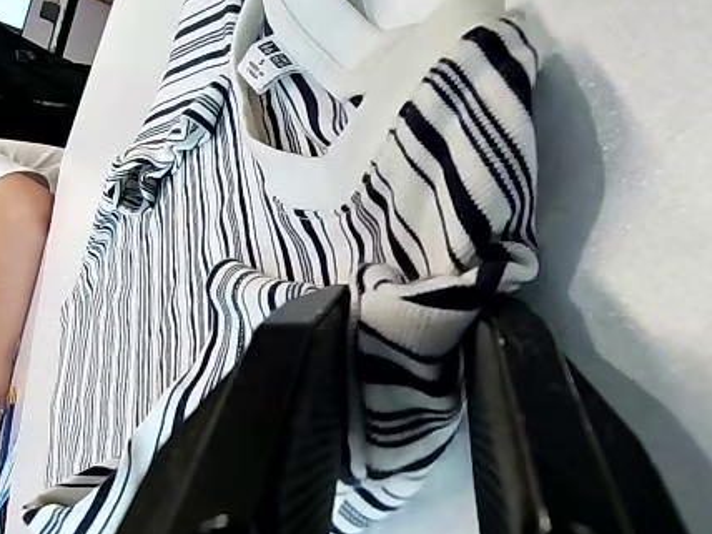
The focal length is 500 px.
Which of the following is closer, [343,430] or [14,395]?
[343,430]

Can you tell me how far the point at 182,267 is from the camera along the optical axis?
0.823ft

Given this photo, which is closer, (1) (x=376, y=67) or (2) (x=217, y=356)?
(1) (x=376, y=67)

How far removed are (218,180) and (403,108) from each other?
153 mm

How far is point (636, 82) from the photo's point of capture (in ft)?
0.27

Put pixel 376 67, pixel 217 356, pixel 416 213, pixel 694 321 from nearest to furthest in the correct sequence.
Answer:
1. pixel 694 321
2. pixel 416 213
3. pixel 376 67
4. pixel 217 356

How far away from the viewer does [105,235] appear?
1.319 feet

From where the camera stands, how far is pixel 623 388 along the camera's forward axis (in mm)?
75

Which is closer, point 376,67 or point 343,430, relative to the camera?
point 343,430

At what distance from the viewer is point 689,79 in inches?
3.00

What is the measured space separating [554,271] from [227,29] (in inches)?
9.00

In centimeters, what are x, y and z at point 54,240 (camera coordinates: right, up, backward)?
(-39.4, 3.4, -72.9)

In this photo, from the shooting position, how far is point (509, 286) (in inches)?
3.25

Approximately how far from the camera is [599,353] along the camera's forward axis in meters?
0.08

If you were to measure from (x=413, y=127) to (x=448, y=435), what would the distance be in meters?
0.06

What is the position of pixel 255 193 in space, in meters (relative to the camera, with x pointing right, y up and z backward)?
(-0.036, 0.027, -0.190)

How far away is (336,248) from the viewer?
5.32 inches

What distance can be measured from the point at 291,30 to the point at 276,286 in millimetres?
82

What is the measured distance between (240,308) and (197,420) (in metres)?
0.11

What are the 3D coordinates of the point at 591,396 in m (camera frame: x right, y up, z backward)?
(0.030, -0.016, -0.060)

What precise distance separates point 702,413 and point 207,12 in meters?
0.29

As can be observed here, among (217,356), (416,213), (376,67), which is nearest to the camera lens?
(416,213)

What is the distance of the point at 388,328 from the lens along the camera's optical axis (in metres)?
0.08
